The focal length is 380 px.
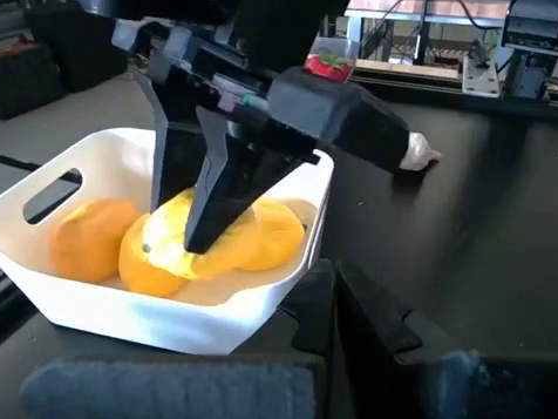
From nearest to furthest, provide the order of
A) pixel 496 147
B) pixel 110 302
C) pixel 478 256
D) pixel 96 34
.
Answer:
pixel 110 302
pixel 478 256
pixel 496 147
pixel 96 34

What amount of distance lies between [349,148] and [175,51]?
10.3 centimetres

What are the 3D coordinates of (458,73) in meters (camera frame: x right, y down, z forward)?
(0.307, -0.232, 0.628)

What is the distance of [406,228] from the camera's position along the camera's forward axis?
0.326 meters

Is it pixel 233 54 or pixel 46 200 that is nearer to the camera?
pixel 233 54

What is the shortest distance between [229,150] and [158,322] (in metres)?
0.108

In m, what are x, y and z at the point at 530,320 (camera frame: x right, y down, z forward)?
(0.171, 0.076, 0.244)

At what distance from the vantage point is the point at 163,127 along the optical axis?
0.680 feet

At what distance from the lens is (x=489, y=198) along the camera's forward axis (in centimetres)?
35.6

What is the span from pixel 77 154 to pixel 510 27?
1.706 feet

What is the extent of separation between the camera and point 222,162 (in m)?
0.172

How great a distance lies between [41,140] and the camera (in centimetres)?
242.6

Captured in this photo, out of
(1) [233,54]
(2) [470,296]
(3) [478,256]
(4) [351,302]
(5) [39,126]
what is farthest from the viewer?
(5) [39,126]

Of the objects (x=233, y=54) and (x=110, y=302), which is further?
(x=110, y=302)

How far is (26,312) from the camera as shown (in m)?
0.270

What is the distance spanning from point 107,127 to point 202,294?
259.2cm

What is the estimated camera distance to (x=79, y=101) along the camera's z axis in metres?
2.930

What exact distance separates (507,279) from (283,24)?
24.2 centimetres

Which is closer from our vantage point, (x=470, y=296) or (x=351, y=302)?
(x=351, y=302)

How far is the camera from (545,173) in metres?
0.388

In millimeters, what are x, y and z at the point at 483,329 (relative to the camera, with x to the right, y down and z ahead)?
(135, 79, 241)

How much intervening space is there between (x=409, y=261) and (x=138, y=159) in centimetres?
23.7

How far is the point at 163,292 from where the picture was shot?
0.874 ft
